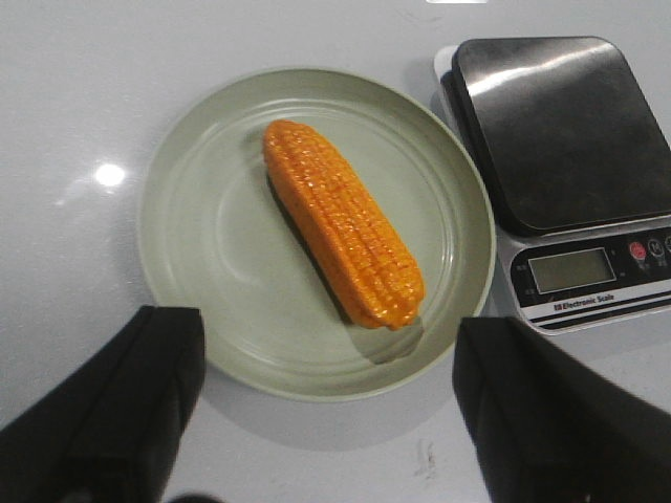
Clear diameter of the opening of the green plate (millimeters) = 189
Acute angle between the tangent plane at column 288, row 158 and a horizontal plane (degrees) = 24
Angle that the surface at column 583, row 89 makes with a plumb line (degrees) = 90
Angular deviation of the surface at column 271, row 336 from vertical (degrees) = 75
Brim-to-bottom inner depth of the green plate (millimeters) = 23
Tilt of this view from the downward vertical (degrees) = 24
